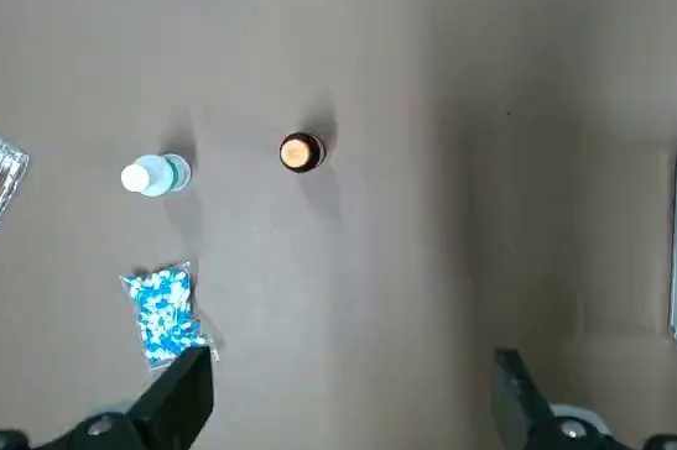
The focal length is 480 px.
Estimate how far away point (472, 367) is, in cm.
63.3
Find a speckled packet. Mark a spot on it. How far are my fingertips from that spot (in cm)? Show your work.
Where the fingertips would meet: at (355, 356), depth ≈ 15.6 cm
Speckled packet: at (171, 329), depth ≈ 61.3 cm
Forward = object depth - fingertip depth = 61.3 - 15.6 = 45.7 cm
Right of the fingertips ≈ -26.1 cm
Down from the fingertips ≈ 11.5 cm
Distance = sqrt(forward^2 + right^2 + down^2) = sqrt(45.7^2 + (-26.1)^2 + 11.5^2) = 53.9 cm
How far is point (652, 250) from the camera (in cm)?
61.9
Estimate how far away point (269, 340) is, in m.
0.63
